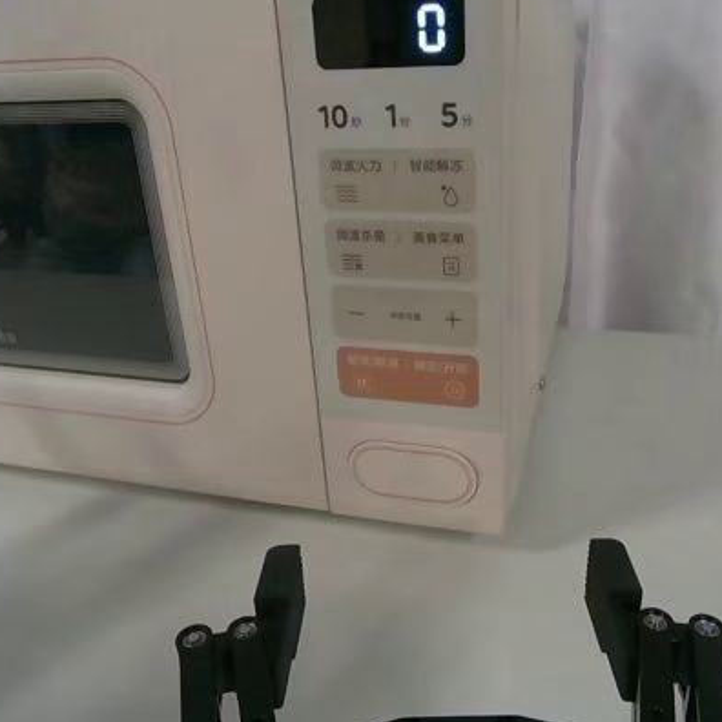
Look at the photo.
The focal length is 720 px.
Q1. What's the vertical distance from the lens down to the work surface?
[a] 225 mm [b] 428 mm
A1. a

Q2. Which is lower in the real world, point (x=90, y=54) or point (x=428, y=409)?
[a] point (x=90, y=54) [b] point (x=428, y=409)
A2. b

